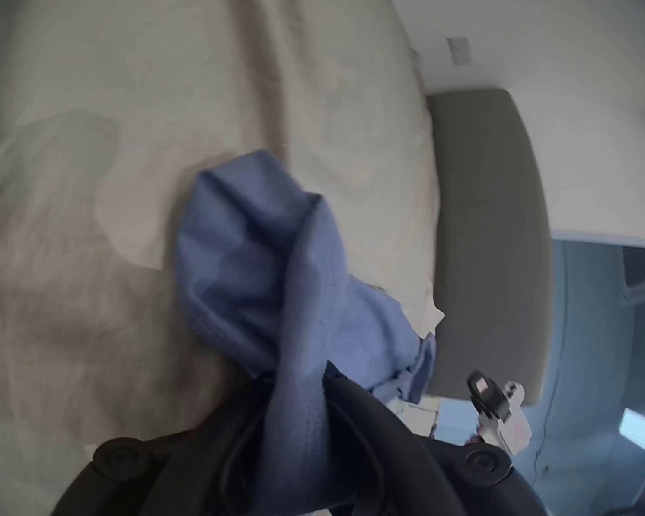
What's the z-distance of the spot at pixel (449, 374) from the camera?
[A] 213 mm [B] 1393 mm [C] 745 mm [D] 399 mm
[C]

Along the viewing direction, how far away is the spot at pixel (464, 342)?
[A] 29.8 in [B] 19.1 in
[A]

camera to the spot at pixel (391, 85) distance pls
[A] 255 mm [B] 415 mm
[B]

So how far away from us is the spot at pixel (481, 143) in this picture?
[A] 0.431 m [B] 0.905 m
[B]

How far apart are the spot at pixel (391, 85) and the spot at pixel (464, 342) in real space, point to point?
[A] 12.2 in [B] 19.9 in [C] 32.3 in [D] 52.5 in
[C]

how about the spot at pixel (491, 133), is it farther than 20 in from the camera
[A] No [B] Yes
[B]

